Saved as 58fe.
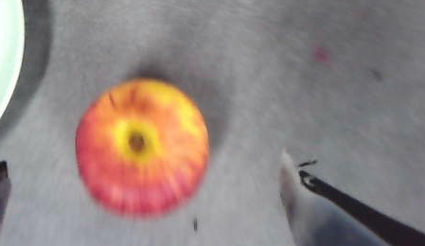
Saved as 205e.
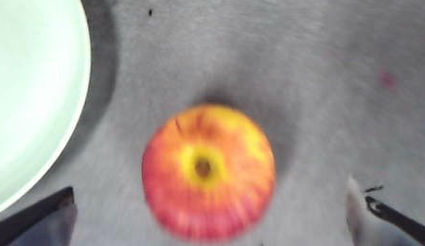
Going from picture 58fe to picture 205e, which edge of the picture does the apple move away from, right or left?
Left.
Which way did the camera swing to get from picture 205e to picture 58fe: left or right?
Right.
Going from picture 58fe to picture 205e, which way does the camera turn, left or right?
Left.
